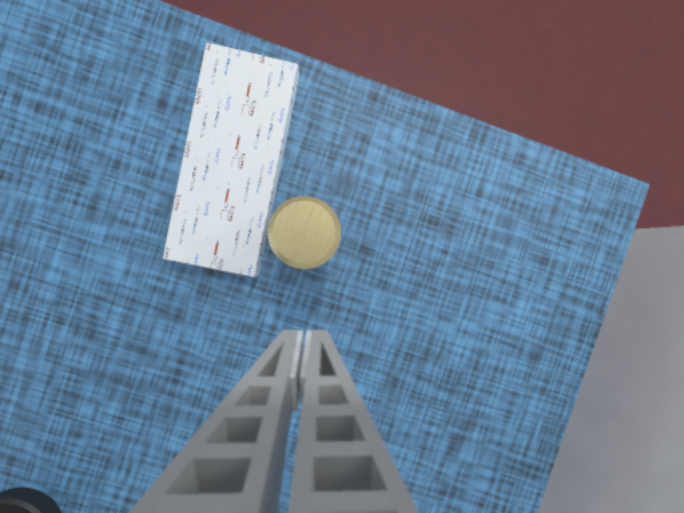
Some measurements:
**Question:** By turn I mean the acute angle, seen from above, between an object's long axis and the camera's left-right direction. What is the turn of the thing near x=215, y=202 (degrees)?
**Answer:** 78 degrees.

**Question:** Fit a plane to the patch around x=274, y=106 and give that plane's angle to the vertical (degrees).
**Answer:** 90 degrees.

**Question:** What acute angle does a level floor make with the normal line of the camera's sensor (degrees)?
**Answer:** 86 degrees.

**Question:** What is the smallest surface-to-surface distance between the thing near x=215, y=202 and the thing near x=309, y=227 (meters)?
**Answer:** 0.020m.

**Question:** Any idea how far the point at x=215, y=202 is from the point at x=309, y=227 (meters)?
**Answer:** 0.148m.

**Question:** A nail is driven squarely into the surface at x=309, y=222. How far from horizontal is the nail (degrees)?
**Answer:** 90 degrees.

